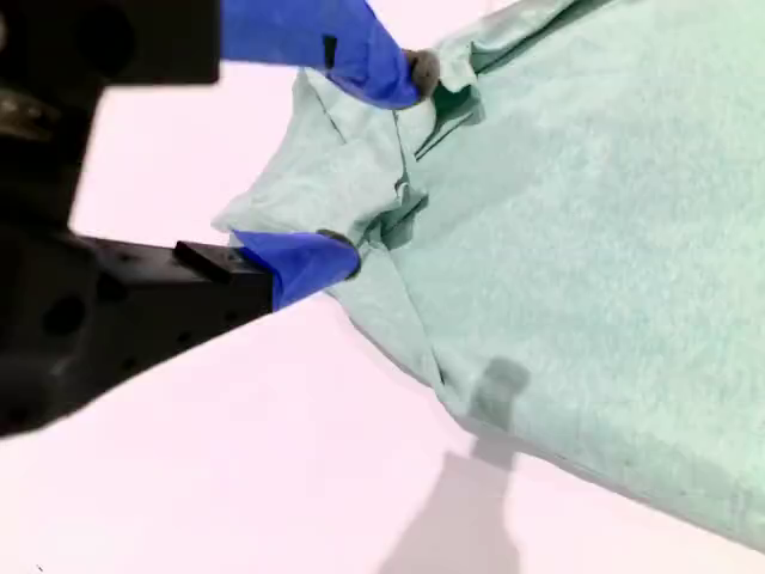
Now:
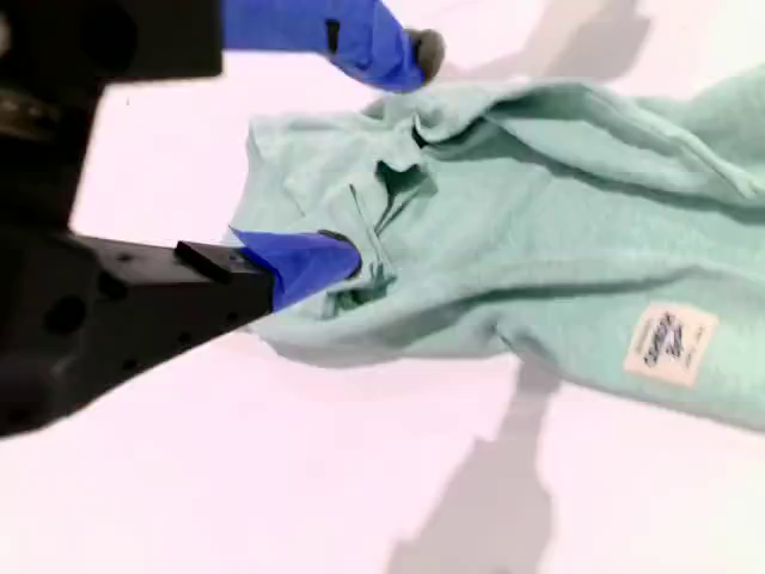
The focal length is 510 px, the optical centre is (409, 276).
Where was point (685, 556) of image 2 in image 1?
out of view
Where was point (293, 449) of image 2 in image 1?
[306, 419]
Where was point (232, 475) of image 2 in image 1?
[234, 441]
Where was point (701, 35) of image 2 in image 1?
out of view
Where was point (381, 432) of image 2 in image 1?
[408, 408]
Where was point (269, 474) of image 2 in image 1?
[274, 443]
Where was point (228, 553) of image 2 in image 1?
[207, 525]
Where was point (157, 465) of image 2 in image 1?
[160, 424]
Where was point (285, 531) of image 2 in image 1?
[274, 508]
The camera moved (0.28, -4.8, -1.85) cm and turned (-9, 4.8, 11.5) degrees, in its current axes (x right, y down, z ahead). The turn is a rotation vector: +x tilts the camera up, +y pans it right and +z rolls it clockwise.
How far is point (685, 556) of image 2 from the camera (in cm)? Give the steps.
In image 1: out of view, so can't triangulate
Depth ≈ 14.9 cm
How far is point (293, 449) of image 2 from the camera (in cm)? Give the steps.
In image 1: (306, 419)
Lens distortion: too large to triangulate
Depth ≈ 24.5 cm
